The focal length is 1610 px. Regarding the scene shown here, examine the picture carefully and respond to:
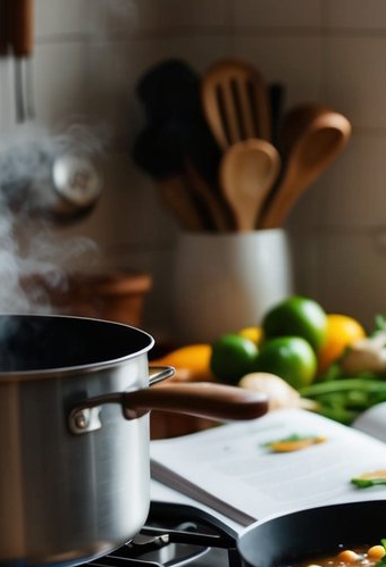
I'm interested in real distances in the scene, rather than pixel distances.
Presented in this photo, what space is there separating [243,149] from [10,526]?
1.01m

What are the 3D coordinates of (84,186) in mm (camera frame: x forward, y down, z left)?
(1999, -119, 134)

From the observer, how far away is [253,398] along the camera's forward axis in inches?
42.2

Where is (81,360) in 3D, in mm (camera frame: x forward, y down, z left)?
(1252, 60, 86)

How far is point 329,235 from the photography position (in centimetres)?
218

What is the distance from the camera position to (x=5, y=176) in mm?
1945

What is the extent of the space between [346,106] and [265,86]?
0.42 ft

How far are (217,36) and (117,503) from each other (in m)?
1.26

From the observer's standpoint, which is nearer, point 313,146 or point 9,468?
point 9,468

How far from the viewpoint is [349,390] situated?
1784 mm

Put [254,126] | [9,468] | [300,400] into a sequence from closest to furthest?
[9,468] → [300,400] → [254,126]

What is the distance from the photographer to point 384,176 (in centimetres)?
212

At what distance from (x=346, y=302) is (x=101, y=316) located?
419mm

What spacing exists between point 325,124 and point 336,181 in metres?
0.18

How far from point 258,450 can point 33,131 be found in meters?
0.65

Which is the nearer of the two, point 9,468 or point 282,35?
point 9,468

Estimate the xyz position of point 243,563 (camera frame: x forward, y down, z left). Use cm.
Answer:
(103, 18, -3)

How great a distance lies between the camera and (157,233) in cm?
220

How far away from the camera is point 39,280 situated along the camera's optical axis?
1928 mm

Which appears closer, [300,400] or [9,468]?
[9,468]

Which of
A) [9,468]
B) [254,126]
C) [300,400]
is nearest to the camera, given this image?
[9,468]

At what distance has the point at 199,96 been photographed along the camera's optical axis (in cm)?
201

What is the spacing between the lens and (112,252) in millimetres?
2137
